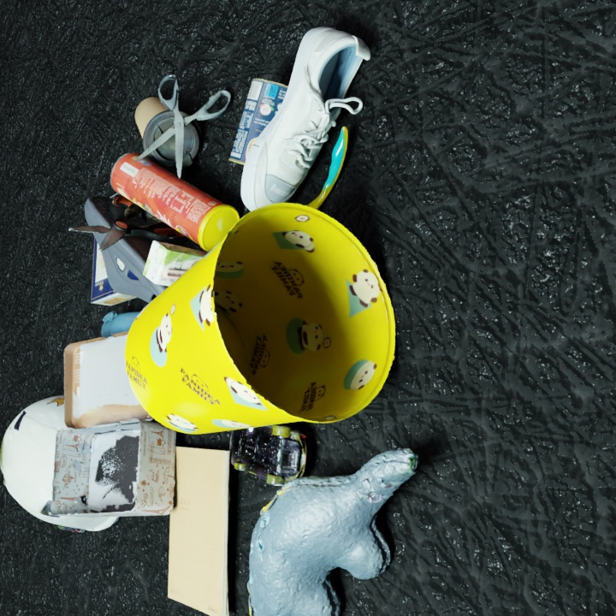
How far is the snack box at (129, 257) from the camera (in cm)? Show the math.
Endpoints: (109, 197), (109, 305)
True span ≈ 18.0 cm
Apparent span = 305 - 197 = 108 px
Focal length ≈ 790 px
Distance = focal length * true span / apparent span = 790 * 18.0 / 108 = 131.7 cm
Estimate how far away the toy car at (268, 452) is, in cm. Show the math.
Endpoints: (229, 455), (307, 455)
True span ≈ 9.5 cm
Apparent span = 307 - 229 = 78 px
Distance = focal length * true span / apparent span = 790 * 9.5 / 78 = 96.2 cm
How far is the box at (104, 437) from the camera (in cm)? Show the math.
Endpoints: (114, 335), (114, 517)
True span ≈ 26.4 cm
Apparent span = 517 - 335 = 182 px
Distance = focal length * true span / apparent span = 790 * 26.4 / 182 = 114.6 cm
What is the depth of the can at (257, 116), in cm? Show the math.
Endpoints: (269, 80), (242, 164)
True span ≈ 11.5 cm
Apparent span = sqrt((269 - 242)^2 + (164 - 80)^2) = 88 px
Distance = focal length * true span / apparent span = 790 * 11.5 / 88 = 103.2 cm
